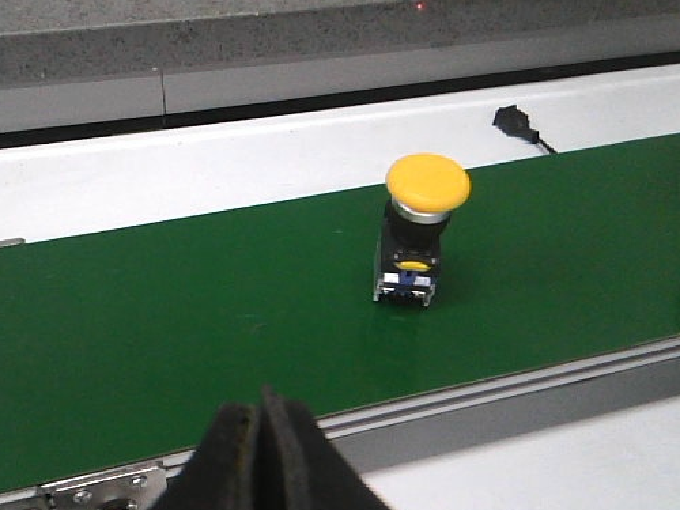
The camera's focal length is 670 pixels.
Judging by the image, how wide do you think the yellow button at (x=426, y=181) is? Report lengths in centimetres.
Roughly 3.7 cm.
